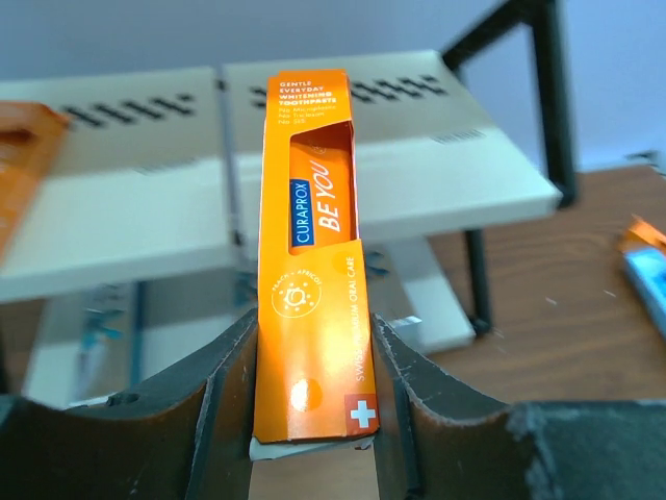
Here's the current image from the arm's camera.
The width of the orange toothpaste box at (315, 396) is 3 cm.
